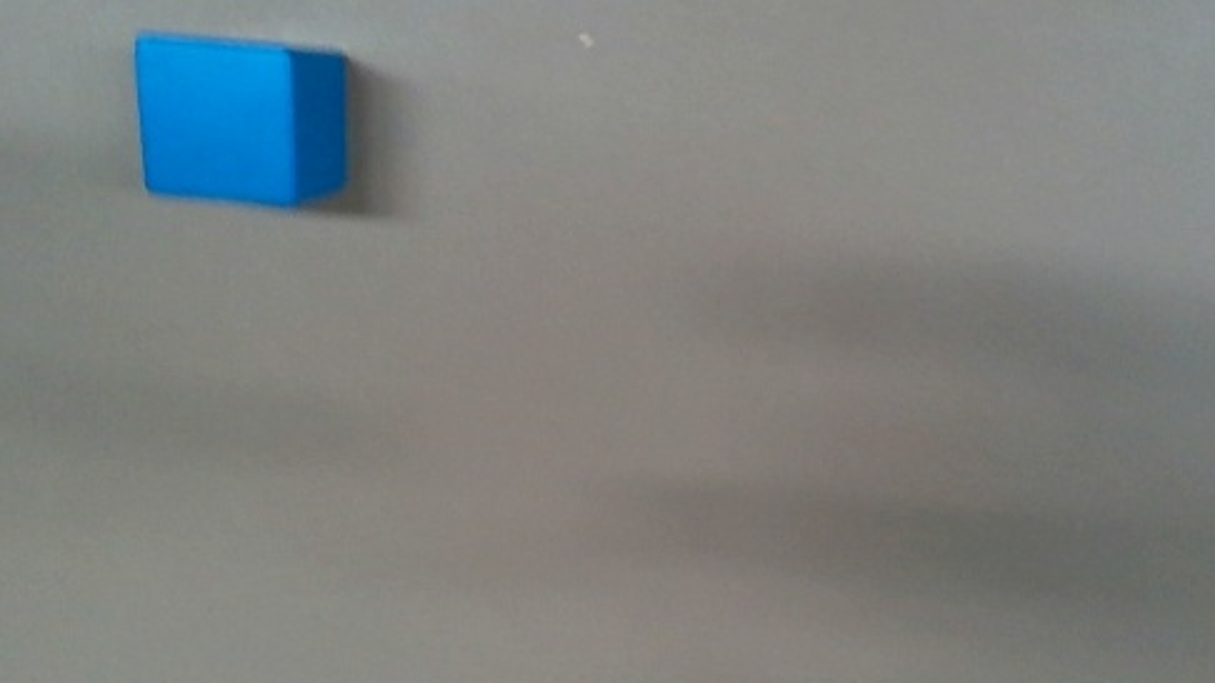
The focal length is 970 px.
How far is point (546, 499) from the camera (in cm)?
39.4
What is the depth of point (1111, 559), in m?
0.399
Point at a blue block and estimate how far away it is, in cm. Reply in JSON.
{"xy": [241, 121], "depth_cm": 29.8}
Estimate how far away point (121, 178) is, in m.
0.355
